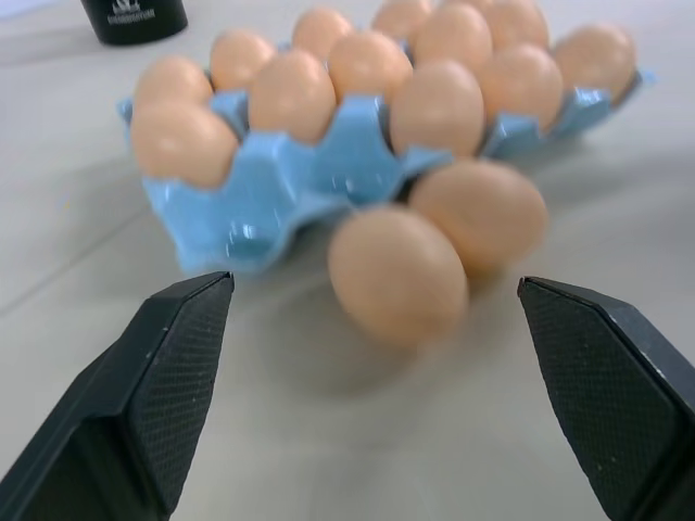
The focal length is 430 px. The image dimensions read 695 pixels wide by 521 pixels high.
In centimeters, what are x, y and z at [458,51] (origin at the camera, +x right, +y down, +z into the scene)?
(5.2, -9.6, 19.6)

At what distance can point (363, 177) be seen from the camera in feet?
0.54

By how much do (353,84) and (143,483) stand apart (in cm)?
16.1

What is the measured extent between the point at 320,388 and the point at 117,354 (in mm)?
77

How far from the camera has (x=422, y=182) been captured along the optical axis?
0.489ft

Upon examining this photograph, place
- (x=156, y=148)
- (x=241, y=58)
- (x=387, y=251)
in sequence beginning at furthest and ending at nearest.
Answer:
(x=241, y=58)
(x=156, y=148)
(x=387, y=251)

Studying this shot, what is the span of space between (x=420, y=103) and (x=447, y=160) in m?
0.02

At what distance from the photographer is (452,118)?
0.16 metres

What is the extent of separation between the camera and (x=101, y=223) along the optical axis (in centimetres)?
20.1

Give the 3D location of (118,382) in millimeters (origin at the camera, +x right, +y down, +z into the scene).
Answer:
(-32, 17, 60)

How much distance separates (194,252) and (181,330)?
7.5 centimetres

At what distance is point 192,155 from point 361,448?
11.6 centimetres

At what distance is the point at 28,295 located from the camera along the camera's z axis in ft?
0.56

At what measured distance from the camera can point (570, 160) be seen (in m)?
0.21

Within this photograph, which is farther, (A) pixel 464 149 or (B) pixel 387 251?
(A) pixel 464 149

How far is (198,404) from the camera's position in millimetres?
78

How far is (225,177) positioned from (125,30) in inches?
11.33

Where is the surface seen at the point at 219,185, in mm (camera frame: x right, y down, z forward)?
(-47, -28, 160)

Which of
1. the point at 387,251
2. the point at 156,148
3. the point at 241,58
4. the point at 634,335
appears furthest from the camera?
the point at 241,58

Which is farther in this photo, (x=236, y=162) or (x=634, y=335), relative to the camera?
(x=236, y=162)

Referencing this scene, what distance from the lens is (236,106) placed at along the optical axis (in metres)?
0.18

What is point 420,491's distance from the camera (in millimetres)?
108

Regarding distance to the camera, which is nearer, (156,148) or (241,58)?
(156,148)
